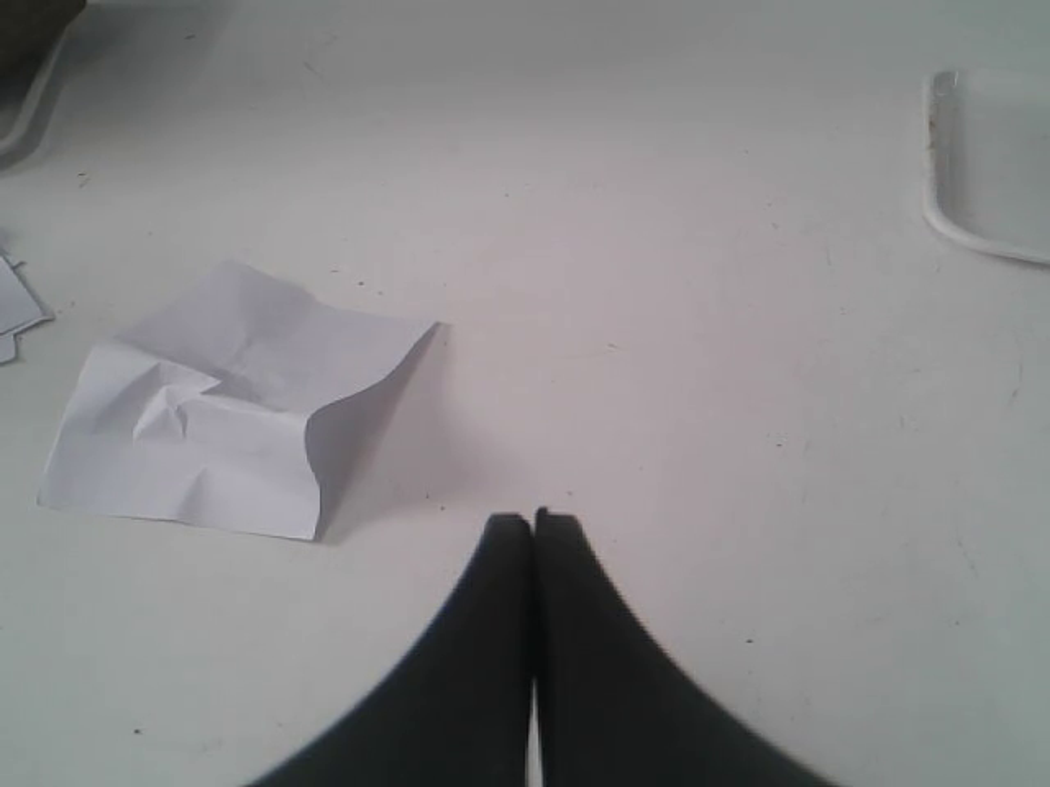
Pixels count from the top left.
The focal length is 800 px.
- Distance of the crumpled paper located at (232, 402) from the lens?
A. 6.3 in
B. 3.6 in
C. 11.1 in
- C. 11.1 in
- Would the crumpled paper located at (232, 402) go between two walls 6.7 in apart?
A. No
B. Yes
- B. Yes
